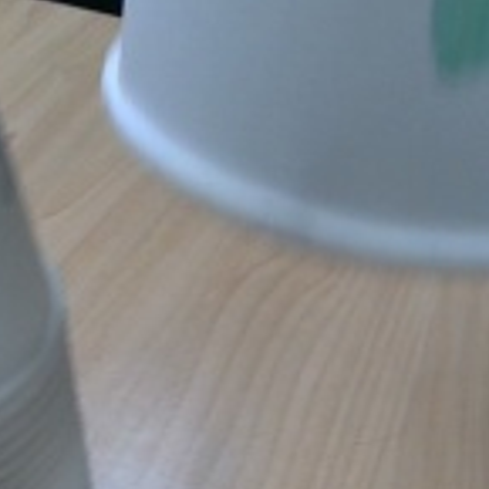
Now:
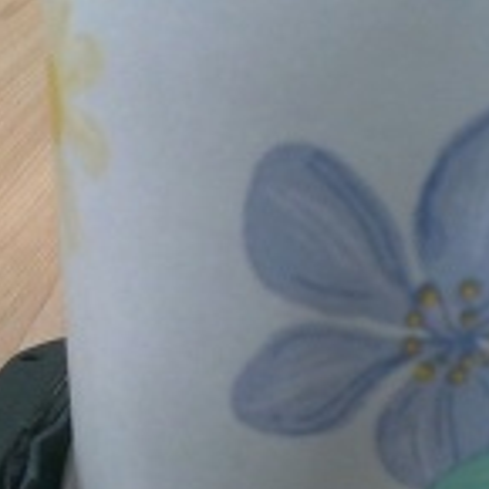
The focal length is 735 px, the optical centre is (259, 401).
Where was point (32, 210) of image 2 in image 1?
[167, 312]
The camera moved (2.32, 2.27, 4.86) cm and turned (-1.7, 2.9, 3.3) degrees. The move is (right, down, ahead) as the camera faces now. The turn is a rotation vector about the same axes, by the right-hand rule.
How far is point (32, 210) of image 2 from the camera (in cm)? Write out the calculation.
Same point in image 1: (167, 312)
Lens distortion: small
With the camera's turn undone = (167, 312) rotated by (1.7, -2.9, -3.3) degrees = (123, 296)
Disparity in x = 123 - 32 = 91 px
Pixels from centre = 123 - 259 = -136 px
Depth = (focal length * move right - pixels from centre * move ahead) / disparity = (735 * 2.32 - (-136) * 4.86) / 91 = (1705.2 - (-660.96)) / 91 = 2366.16 / 91 = 26.0 cm
